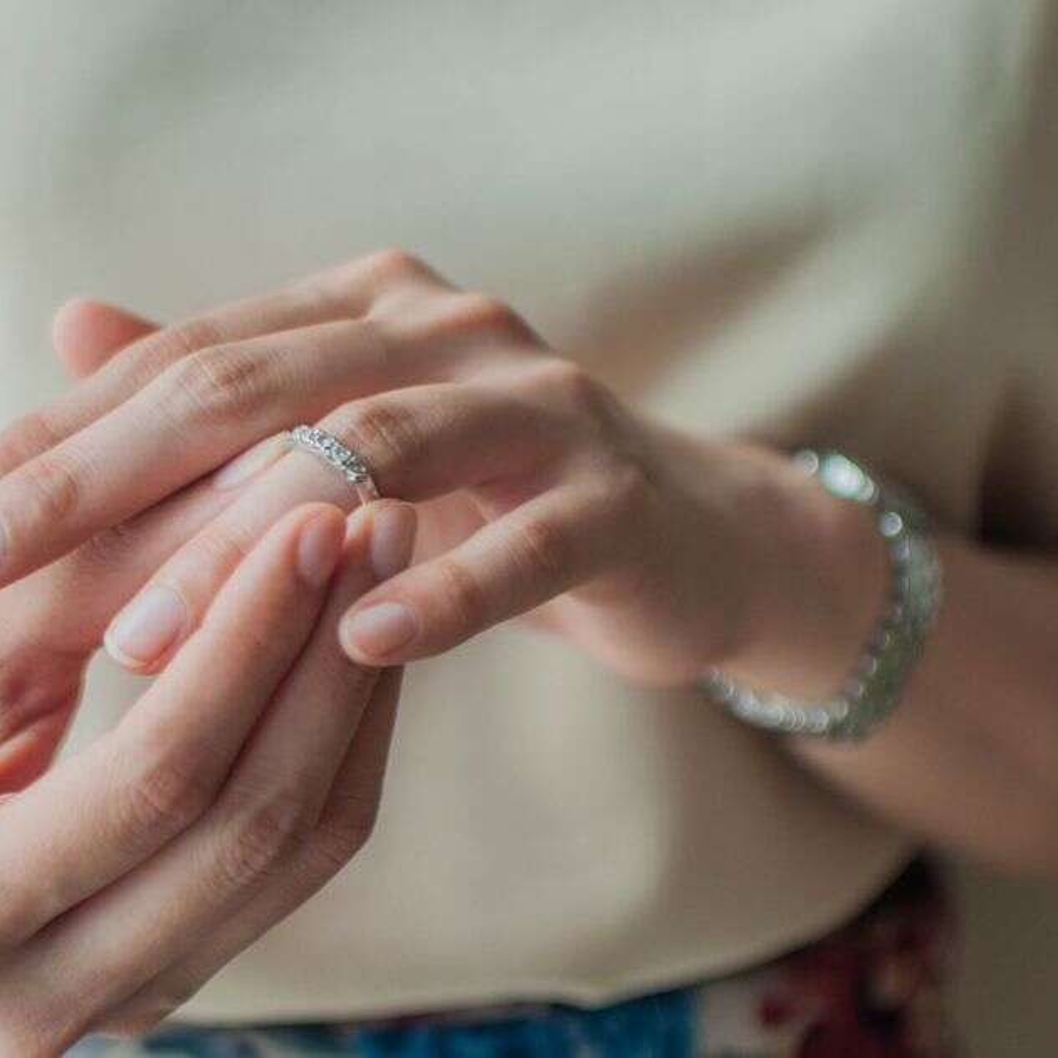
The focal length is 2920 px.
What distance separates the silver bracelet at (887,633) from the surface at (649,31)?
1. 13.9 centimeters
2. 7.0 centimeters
1
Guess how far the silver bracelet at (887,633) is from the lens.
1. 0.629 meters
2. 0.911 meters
1
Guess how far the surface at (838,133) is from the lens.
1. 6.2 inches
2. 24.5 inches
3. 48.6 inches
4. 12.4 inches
2
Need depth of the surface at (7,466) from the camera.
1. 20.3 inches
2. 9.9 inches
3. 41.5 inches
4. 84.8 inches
1
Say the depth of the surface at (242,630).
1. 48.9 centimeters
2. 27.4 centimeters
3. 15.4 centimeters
1
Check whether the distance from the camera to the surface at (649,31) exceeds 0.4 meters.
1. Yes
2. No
1
